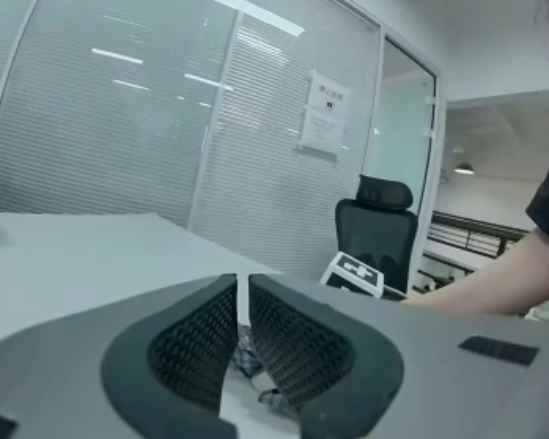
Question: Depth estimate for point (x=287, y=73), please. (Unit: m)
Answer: I'd estimate 1.149 m.

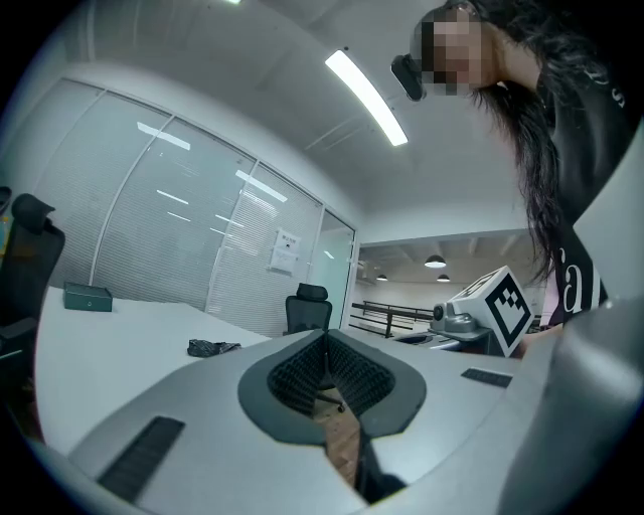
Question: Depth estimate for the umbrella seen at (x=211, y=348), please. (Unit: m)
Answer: I'd estimate 0.437 m.

